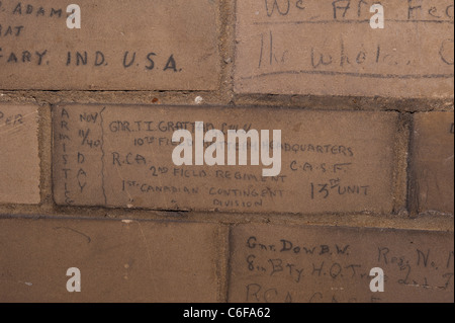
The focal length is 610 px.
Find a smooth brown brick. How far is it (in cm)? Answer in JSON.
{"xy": [165, 184], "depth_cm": 39.7}
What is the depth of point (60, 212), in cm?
40.6
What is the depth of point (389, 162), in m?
0.39
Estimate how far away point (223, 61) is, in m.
0.39
